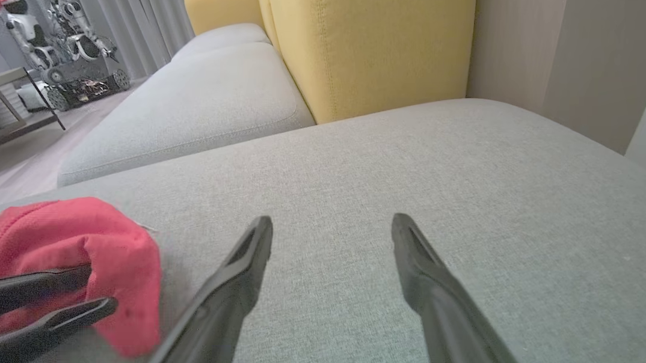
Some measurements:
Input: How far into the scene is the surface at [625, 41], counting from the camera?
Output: roughly 43.9 cm
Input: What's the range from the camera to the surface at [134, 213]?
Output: roughly 31.9 cm
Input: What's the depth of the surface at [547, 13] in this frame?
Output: roughly 42.5 cm
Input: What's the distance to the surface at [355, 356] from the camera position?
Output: roughly 17.0 cm
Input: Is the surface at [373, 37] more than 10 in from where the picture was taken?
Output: yes
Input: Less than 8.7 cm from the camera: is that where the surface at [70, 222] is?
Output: no
